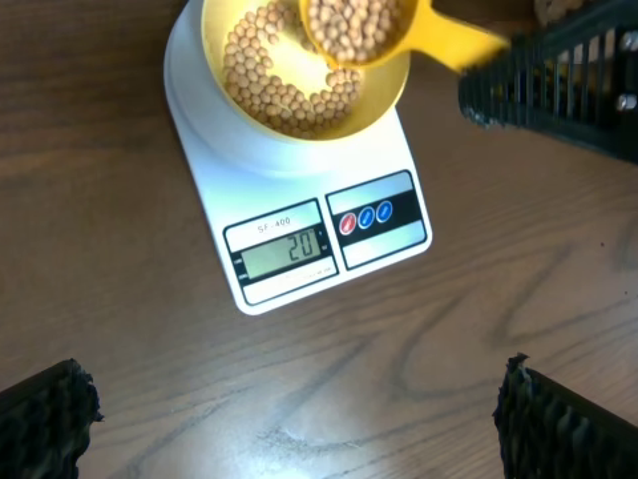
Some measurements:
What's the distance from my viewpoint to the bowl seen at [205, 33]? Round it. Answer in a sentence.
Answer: The camera is separated from the bowl seen at [205, 33] by 0.23 m.
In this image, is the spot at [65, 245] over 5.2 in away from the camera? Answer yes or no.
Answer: Yes.
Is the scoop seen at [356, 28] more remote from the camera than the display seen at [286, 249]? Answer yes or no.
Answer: No.
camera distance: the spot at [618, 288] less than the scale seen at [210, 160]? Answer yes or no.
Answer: No.
